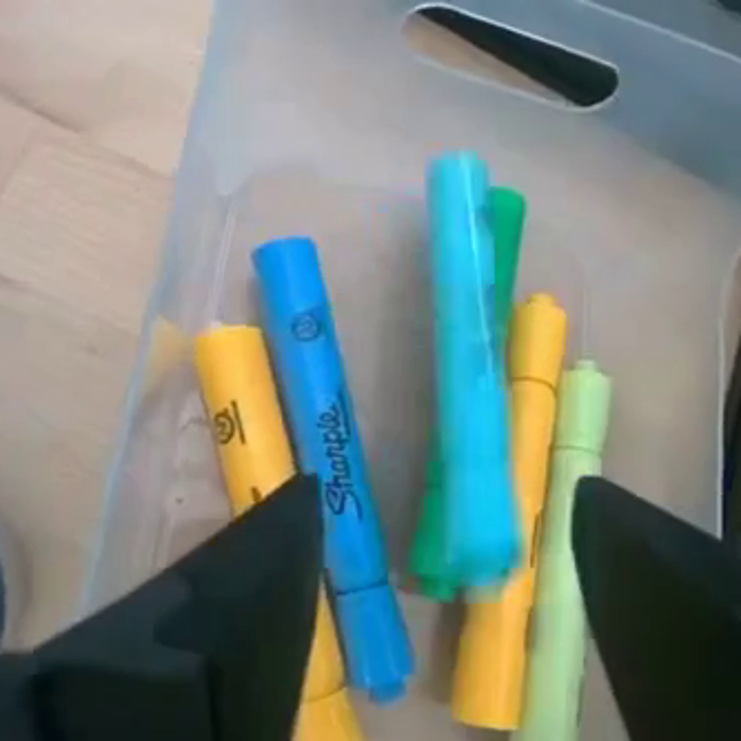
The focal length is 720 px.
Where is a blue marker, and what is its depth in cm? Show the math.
Pixel: (307, 356)
Opposite edges: (279, 239), (388, 699)
Apparent span = √((388 − 279)² + (699 − 239)²) = 473 px
Real span ≈ 12.0 cm
Depth = focal length × real span ÷ apparent span = 720 × 12.0 ÷ 473 = 18.3 cm
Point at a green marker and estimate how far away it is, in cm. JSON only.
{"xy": [544, 739], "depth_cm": 18.6}
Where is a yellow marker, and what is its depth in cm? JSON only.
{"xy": [234, 358], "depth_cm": 17.9}
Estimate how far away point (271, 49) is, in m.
0.228
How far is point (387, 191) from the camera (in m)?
0.229
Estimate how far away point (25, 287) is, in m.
0.191
